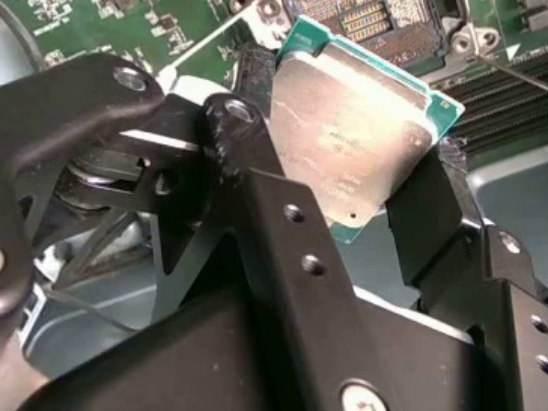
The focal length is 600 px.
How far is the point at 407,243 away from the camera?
0.454 feet

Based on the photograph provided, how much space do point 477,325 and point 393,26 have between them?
0.180 m

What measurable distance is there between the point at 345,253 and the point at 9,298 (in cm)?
23.1

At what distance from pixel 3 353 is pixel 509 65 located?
9.75 inches

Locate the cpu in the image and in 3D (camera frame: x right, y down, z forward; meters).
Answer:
(350,125), at (0.018, -0.019, 0.142)

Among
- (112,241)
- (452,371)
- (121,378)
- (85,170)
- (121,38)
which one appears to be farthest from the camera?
(112,241)

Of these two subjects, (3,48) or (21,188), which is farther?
(3,48)

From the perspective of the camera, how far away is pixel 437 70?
10.25 inches

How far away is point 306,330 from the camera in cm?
7.1

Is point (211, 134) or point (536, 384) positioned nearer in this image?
point (536, 384)

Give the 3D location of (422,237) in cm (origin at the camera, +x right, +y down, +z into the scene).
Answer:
(3.3, 0.7, 13.4)

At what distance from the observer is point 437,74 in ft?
0.858

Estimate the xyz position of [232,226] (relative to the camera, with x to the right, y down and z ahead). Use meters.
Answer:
(-0.006, 0.003, 0.092)

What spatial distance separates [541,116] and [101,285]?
0.254m

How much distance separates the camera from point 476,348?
9.2 cm

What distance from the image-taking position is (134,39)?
0.851 ft

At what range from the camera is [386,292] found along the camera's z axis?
0.840ft

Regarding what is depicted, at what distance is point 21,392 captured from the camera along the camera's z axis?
0.065 meters
